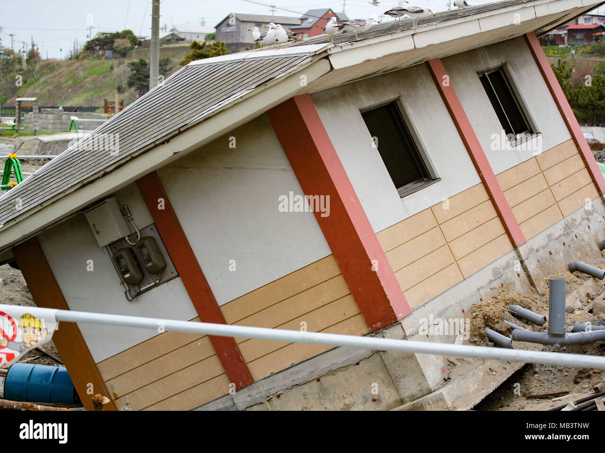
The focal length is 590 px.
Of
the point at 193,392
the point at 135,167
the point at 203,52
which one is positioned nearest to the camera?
the point at 135,167

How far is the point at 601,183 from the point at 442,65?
493 cm

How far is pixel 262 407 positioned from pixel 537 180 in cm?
631

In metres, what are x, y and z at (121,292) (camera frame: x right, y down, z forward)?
(-2.47, 0.90, 8.12)

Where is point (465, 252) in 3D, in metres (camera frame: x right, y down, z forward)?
(2.31, 0.37, 8.42)

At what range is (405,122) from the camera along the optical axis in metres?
8.52

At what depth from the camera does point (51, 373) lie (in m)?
9.28

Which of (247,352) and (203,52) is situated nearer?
(247,352)

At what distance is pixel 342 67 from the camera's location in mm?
6268

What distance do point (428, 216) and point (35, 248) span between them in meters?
5.46

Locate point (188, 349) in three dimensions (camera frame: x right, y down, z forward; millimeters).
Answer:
(-1516, 1639, 7907)

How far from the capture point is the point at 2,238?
729 centimetres

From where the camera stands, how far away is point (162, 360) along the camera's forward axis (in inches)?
316

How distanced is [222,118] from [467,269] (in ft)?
13.5

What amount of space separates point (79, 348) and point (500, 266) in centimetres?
626

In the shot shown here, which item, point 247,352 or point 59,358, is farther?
point 59,358

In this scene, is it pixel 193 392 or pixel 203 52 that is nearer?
pixel 193 392

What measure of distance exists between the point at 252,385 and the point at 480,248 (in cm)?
384

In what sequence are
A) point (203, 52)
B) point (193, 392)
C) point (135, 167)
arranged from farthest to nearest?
point (203, 52), point (193, 392), point (135, 167)

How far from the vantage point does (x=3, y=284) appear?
1364cm

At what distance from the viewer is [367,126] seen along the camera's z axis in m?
8.16

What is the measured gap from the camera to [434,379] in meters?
6.87

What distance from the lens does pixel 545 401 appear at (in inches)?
253
